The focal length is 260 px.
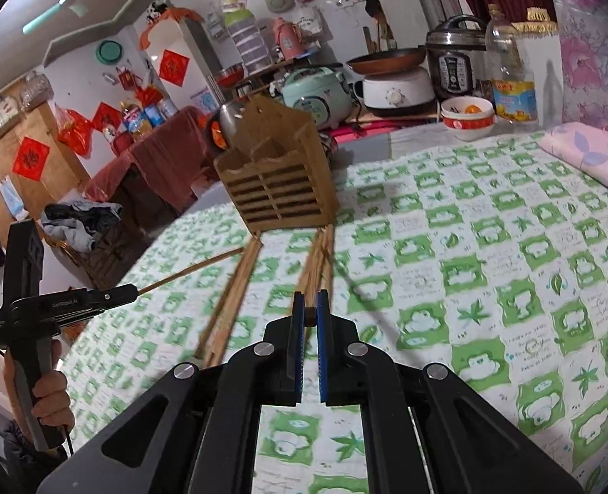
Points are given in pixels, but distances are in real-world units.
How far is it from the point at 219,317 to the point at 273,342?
224mm

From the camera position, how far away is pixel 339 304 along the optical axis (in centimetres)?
24.2

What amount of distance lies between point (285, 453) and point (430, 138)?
0.585 meters

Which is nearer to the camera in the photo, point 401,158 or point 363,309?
point 363,309

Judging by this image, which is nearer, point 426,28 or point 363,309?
point 363,309

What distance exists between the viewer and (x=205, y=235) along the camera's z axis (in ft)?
1.569

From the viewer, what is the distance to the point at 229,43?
174.9 centimetres

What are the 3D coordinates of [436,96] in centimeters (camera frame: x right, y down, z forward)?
(38.9, -44.2, 58.7)

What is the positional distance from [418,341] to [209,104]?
2445mm

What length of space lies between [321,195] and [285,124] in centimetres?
11.4

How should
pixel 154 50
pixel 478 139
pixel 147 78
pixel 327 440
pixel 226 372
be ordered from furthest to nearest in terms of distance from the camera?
pixel 147 78
pixel 154 50
pixel 478 139
pixel 327 440
pixel 226 372

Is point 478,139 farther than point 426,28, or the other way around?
point 426,28

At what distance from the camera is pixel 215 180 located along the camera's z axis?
204.8 cm

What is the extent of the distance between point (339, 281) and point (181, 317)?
21.4 centimetres

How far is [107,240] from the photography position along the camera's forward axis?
4.831 ft

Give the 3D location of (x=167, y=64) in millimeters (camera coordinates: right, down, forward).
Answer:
(-1301, -1681, 1688)

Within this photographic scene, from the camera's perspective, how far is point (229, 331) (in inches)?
10.39

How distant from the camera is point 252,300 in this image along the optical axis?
292 millimetres

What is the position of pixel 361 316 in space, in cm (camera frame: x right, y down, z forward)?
(5.1, 6.3, 22.2)

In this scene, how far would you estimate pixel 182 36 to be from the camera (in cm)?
147.4

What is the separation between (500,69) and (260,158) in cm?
53.3

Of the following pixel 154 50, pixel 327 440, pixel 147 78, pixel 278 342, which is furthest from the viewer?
pixel 147 78

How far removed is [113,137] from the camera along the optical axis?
1326 millimetres
